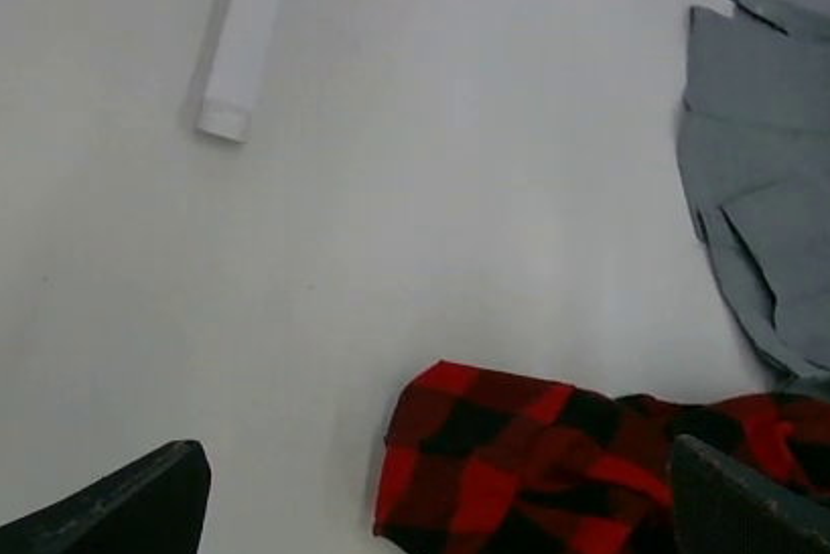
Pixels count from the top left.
Along the approach vector, what's the offset from the TCP to the plaid cloth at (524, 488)?
10.0 centimeters
Gripper needs to go left or right to reach the plaid cloth?
Right
